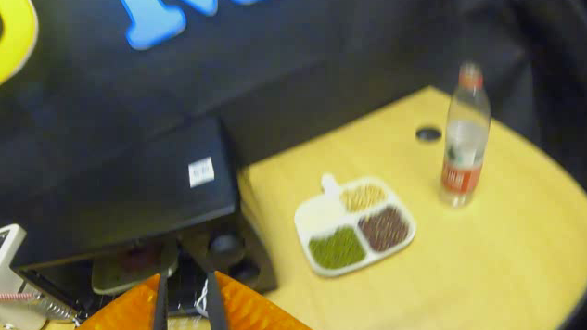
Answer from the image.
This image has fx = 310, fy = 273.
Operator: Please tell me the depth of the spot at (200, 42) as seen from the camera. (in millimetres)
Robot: ~418 mm
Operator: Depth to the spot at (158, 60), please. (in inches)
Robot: ~16.1 in
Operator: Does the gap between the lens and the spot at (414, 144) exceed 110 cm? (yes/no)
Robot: No
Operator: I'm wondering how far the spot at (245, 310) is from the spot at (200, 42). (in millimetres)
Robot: ~441 mm
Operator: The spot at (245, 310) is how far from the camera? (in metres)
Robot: ~0.104 m
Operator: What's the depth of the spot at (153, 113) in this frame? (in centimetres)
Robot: ~44.9 cm
